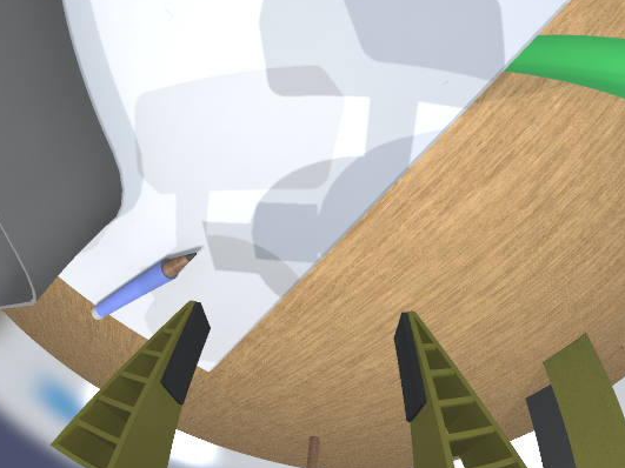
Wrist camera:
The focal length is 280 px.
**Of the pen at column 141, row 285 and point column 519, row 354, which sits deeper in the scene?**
point column 519, row 354

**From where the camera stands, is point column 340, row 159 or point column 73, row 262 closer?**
point column 340, row 159

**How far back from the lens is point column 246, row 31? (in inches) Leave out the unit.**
2.8

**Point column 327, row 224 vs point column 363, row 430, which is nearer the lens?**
point column 327, row 224

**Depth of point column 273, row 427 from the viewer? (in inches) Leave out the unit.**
79.3

